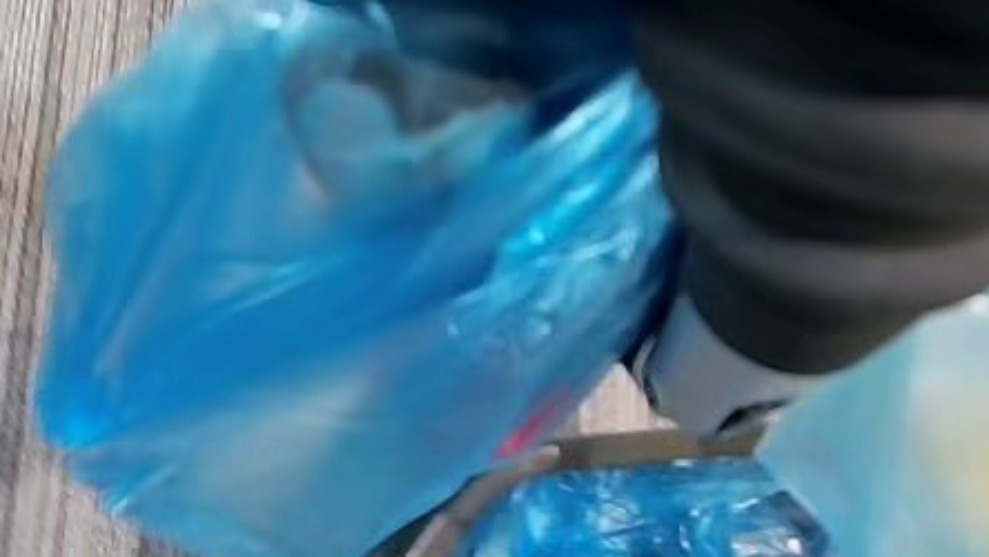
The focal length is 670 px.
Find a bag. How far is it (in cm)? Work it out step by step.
Position in the image: (359, 223)
Opposite edges: (192, 9), (491, 460)
Size in the image = √((491 − 192)² + (460 − 9)²) = 541 px
Real size ≈ 6.4 cm
Distance = focal length × real size / size in the image = 670 × 6.4 / 541 = 7.9 cm
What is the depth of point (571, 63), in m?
0.07
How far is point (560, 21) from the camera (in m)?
0.07
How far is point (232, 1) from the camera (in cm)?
7.2
